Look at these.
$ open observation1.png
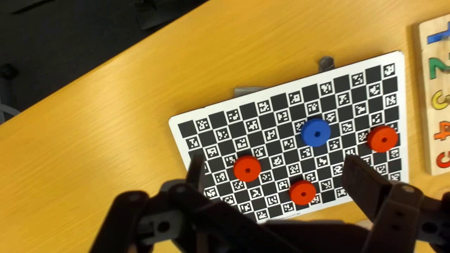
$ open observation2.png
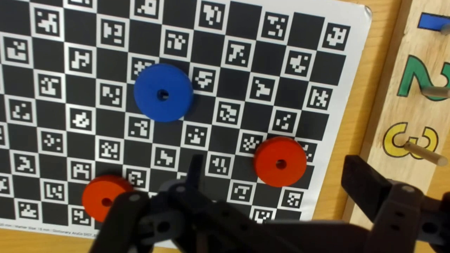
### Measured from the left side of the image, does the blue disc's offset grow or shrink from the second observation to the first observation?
grow

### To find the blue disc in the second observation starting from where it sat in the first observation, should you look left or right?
left

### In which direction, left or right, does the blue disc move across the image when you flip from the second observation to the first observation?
right

